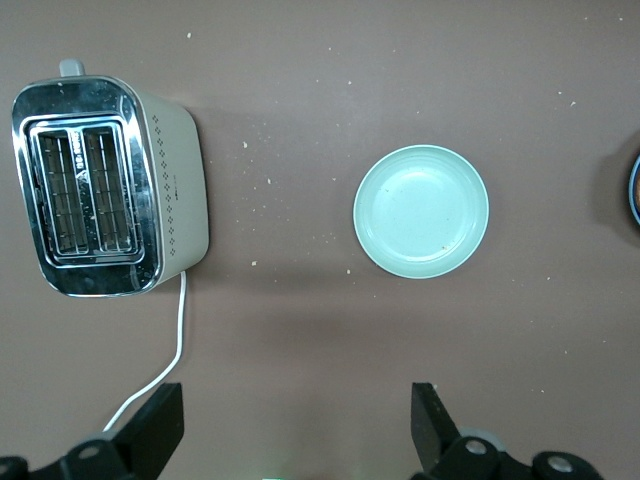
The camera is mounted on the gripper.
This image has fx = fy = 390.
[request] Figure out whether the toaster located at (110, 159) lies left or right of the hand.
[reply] left
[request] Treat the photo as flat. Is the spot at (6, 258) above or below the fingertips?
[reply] above
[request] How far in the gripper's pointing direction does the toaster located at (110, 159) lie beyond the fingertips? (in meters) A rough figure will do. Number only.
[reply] 0.29
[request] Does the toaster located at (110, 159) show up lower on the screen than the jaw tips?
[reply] no
